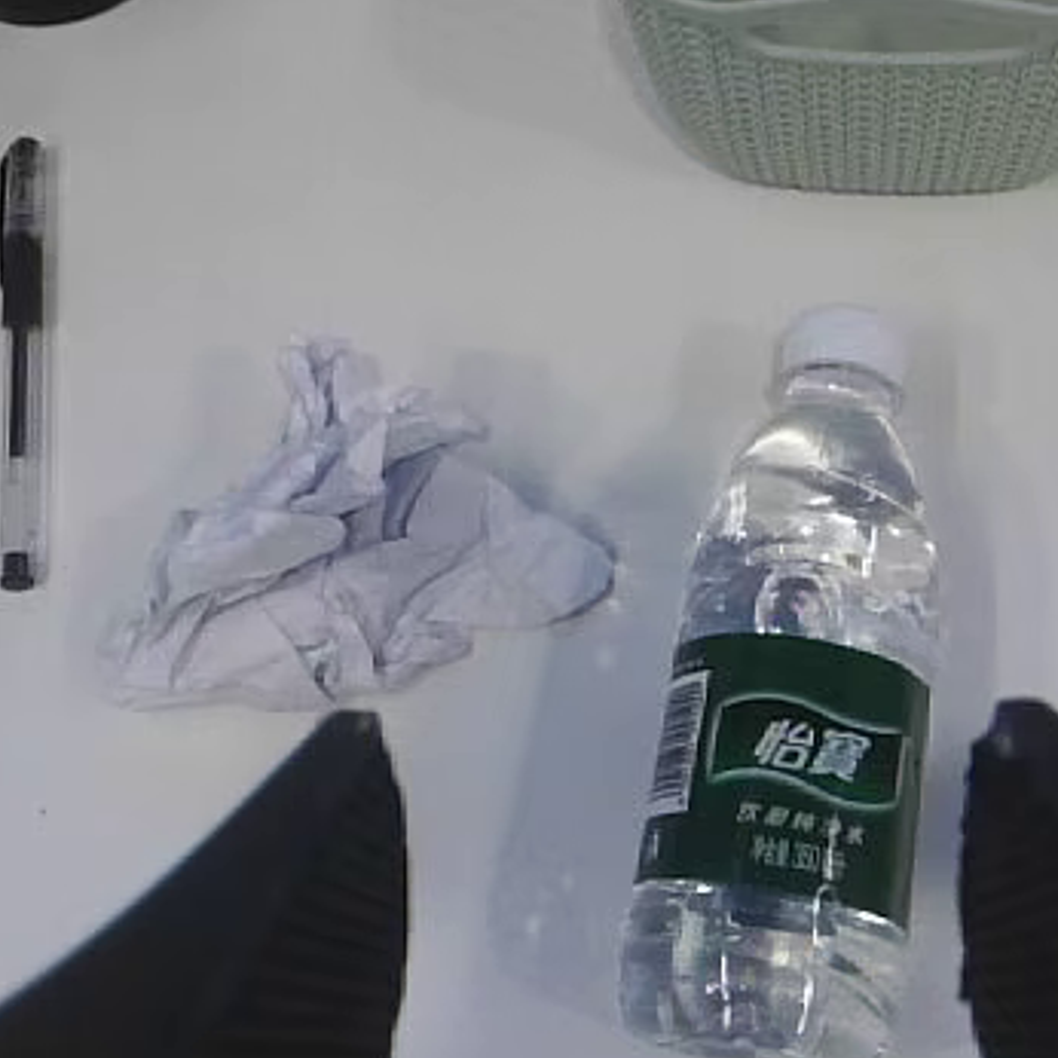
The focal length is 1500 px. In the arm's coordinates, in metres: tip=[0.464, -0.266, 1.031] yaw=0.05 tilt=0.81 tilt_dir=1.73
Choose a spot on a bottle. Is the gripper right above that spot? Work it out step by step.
Bottle: pixel (775, 882)
Spot straight below the gripper: (758, 916)
Offset right in the image: about 0.004 m
Offset up in the image: about 0.007 m
Image right, in the arm's axes = (cos(yaw), sin(yaw)) = (cos(0.05), sin(0.05)) = (0.999, 0.050)
Image up, in the arm's axes = (-sin(yaw), cos(yaw)) = (-0.050, 0.999)
Move = offset right * image right + offset up * image up = 0.004 * (0.999, 0.050) + 0.007 * (-0.050, 0.999) = (0.004, 0.007) m
Target = tip + move = (0.464, -0.266) + (0.004, 0.007) = (0.468, -0.259) m
Length of the move = sqrt(0.004^2 + 0.007^2) = 0.008 m
Lined up (within 0.02 m)? 0.008 < 0.02, so yes
